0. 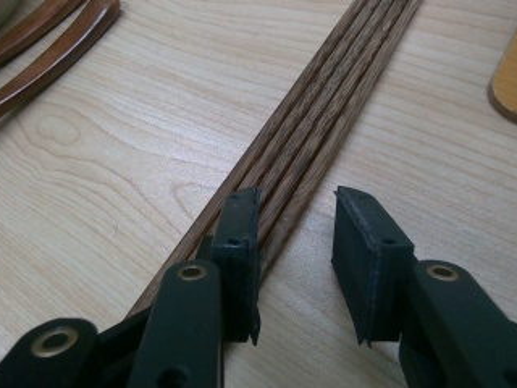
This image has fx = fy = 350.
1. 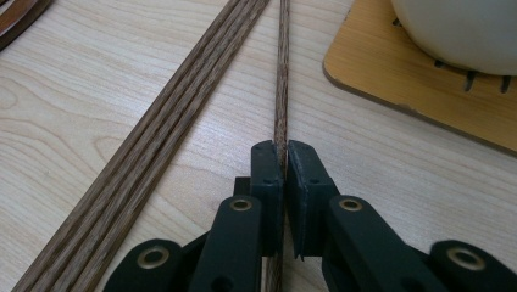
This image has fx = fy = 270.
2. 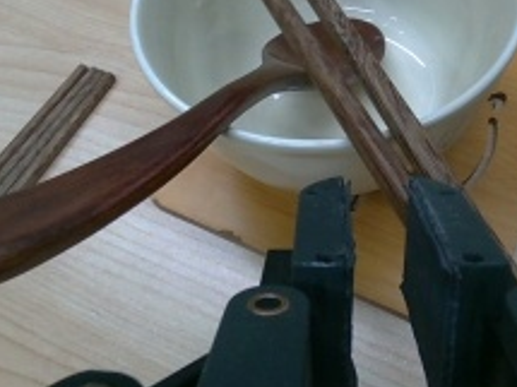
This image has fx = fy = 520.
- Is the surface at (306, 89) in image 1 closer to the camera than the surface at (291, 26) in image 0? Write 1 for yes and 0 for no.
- 1
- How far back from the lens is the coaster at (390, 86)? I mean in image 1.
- 127 millimeters
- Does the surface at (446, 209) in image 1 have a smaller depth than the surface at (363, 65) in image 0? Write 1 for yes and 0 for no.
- 1
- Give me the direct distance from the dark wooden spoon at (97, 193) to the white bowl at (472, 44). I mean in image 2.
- 144 millimeters
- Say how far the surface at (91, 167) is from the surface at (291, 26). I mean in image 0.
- 104 millimeters
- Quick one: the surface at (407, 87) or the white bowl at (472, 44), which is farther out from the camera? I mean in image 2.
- the surface at (407, 87)
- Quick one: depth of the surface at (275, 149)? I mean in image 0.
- 126 millimeters
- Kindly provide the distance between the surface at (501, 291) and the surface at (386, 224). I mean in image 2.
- 115 millimeters
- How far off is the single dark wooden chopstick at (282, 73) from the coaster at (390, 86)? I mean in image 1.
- 53 millimeters
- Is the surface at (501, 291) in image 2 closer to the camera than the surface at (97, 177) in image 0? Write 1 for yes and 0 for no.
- 1
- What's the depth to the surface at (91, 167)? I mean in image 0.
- 143 millimeters
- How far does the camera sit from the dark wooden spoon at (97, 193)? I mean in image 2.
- 79 millimeters
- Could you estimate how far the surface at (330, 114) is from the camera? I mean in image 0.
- 128 millimeters
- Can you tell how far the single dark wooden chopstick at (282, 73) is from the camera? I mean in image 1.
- 136 millimeters
